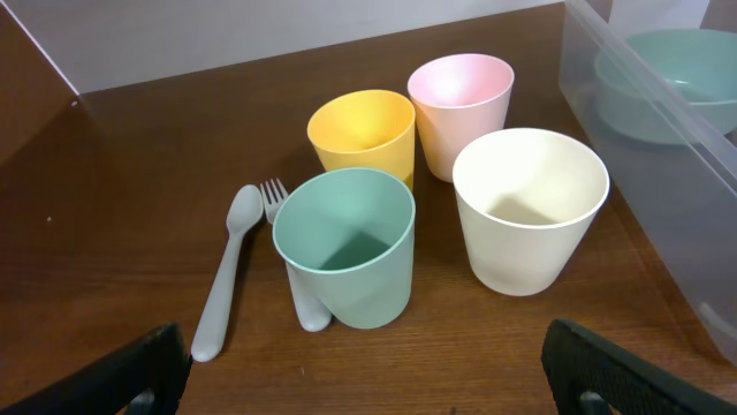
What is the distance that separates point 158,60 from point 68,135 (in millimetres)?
174

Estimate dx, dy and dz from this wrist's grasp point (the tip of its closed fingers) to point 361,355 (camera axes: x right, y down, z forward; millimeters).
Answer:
(-5, 58, 137)

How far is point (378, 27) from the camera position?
55.3 cm

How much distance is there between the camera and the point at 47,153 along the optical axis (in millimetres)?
504

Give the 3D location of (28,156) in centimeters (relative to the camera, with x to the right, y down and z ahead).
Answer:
(-47.1, -7.2, 51.0)

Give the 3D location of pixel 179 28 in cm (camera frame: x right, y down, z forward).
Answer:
(-28.8, -27.2, 55.9)

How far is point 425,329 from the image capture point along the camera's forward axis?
237 millimetres

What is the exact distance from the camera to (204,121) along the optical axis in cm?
48.1

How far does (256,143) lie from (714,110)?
0.41 meters

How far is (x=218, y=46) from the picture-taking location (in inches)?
22.73

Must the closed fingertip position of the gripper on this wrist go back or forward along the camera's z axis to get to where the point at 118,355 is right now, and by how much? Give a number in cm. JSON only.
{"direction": "back", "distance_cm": 2.2}

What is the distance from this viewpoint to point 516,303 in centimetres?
23.7

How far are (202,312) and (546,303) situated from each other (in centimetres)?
24.0

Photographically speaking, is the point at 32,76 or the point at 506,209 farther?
the point at 32,76

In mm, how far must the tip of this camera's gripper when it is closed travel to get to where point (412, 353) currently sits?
146

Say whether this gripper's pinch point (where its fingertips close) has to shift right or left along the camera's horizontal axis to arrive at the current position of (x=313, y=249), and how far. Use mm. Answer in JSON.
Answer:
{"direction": "left", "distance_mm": 35}

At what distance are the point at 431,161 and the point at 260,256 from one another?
0.529ft

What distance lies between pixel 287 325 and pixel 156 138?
0.35 metres

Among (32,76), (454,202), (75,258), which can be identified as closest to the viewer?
(454,202)

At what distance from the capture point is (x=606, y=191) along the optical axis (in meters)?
0.17

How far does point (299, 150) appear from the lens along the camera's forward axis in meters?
0.40

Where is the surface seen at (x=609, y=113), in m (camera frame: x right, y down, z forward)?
(0.187, -0.074, 0.289)

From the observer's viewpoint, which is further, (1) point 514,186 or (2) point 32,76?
(2) point 32,76

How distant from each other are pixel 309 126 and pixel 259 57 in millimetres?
394

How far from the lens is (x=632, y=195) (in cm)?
26.8

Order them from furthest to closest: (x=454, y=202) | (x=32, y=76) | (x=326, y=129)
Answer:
(x=32, y=76), (x=454, y=202), (x=326, y=129)

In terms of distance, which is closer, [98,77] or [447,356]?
[447,356]
